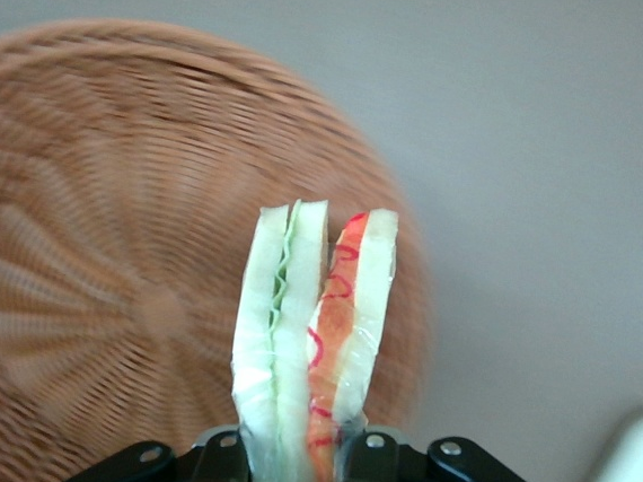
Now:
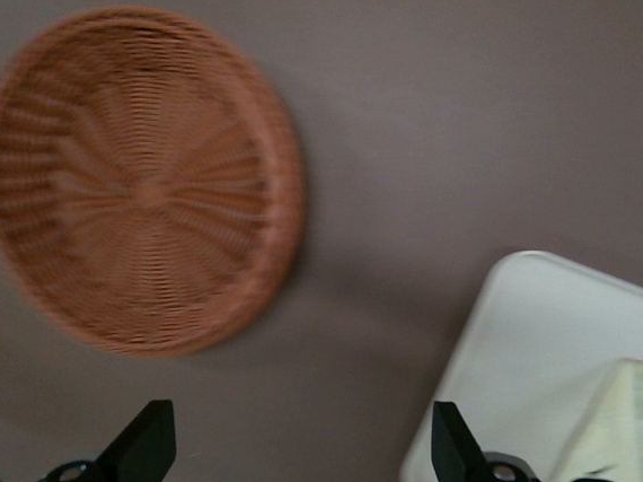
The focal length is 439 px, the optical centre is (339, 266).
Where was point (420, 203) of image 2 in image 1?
[541, 342]
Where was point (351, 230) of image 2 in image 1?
[449, 372]
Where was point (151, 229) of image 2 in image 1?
[153, 358]
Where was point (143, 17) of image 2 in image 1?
[196, 49]
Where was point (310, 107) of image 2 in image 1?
[415, 205]
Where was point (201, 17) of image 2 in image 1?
[264, 51]
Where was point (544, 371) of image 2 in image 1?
out of view
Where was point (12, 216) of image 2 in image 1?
out of view
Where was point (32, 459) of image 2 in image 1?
out of view
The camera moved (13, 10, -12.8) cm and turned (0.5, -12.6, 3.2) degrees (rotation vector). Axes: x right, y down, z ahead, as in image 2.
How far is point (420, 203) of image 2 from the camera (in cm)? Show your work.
In image 1: (541, 342)
Lens distortion: small
Without the rotation = (541, 342) rotated by (-0.5, 12.6, -3.2) degrees = (679, 341)
Disparity in x = 679 - 420 = 259 px
Pixels from centre = 679 - 339 = 340 px
Depth = (focal length * move right - pixels from centre * move ahead) / disparity = (439 * 13 - 340 * (-12.8)) / 259 = (5707 - (-4352)) / 259 = 10059 / 259 = 38.8 cm
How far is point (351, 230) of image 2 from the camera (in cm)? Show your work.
In image 1: (449, 372)
Lens distortion: small
Without the rotation = (449, 372) rotated by (-0.5, 12.6, -3.2) degrees = (566, 376)
Disparity in x = 566 - 351 = 215 px
Pixels from centre = 566 - 339 = 227 px
Depth = (focal length * move right - pixels from centre * move ahead) / disparity = (439 * 13 - 227 * (-12.8)) / 215 = (5707 - (-2905.6)) / 215 = 8612.6 / 215 = 40.1 cm
